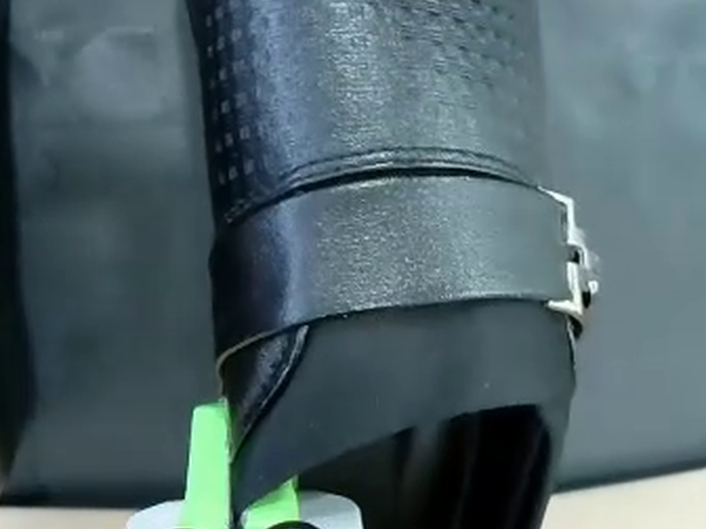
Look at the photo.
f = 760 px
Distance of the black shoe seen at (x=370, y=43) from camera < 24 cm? Yes
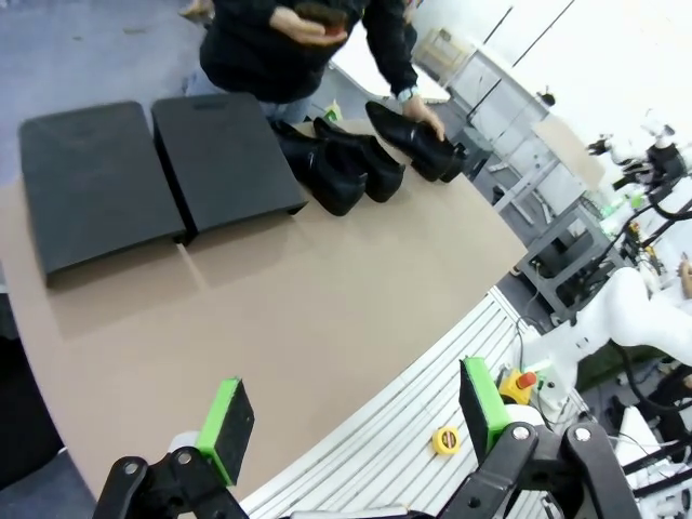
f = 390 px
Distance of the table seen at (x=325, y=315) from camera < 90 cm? Yes
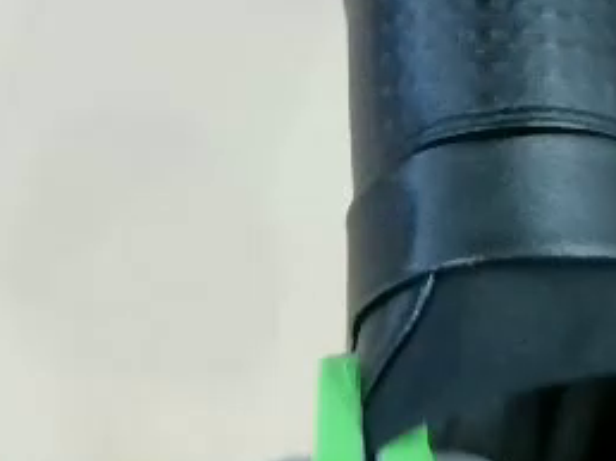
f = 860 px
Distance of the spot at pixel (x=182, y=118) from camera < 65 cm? Yes
